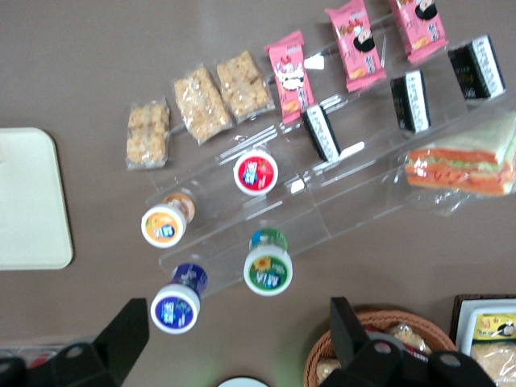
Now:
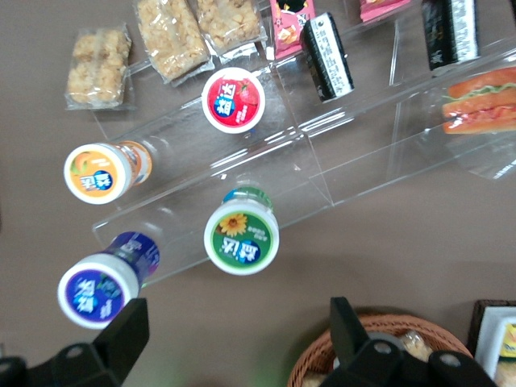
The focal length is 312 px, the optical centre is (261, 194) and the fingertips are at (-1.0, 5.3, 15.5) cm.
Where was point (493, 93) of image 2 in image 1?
[434, 163]
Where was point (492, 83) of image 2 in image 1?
[433, 156]
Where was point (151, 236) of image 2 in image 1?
[202, 266]
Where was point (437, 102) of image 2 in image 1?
[403, 161]
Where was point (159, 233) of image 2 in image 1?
[206, 263]
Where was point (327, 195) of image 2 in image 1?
[326, 230]
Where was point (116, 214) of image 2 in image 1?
[174, 251]
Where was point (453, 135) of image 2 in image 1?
[413, 186]
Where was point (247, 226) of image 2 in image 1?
[272, 264]
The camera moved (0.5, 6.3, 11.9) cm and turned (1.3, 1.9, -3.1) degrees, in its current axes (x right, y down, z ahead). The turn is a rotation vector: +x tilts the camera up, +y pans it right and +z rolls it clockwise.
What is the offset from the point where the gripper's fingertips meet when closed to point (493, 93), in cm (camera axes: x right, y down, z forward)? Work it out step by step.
In image 1: (434, 163)
Lens distortion: small
Without the rotation = (434, 163) rotated by (-1.3, -1.9, 3.1) degrees = (422, 180)
Parallax in y = 180 − 93 = 87 px
Pixels from centre = 180 − 194 = -14 px
Depth = (focal length × move down − pixels from centre × move ahead) ÷ parallax = (312 × 6.3 − (-14) × 11.9) ÷ 87 = (1965.6 − (-166.6)) ÷ 87 = 2132.2 ÷ 87 = 24.5 cm
Right of the camera ≈ 18.5 cm
Down from the camera ≈ -8.1 cm
Offset = (right, down, depth) − fingertips = (18.5, -8.1, 24.5) − (-1.0, 5.3, 15.5) = (19.5, -13.4, 9.0) cm
Between the fingers? no
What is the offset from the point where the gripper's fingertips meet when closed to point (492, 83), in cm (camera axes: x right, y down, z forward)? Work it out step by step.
In image 1: (433, 156)
Lens distortion: small
Without the rotation = (433, 156) rotated by (-1.3, -1.9, 3.1) degrees = (421, 173)
Parallax in y = 173 − 83 = 90 px
Pixels from centre = 173 − 194 = -21 px
Depth = (focal length × move down − pixels from centre × move ahead) ÷ parallax = (312 × 6.3 − (-21) × 11.9) ÷ 90 = (1965.6 − (-249.9)) ÷ 90 = 2215.5 ÷ 90 = 24.6 cm
Right of the camera ≈ 18.4 cm
Down from the camera ≈ -8.9 cm
Offset = (right, down, depth) − fingertips = (18.4, -8.9, 24.6) − (-1.0, 5.3, 15.5) = (19.4, -14.2, 9.1) cm
Between the fingers? no
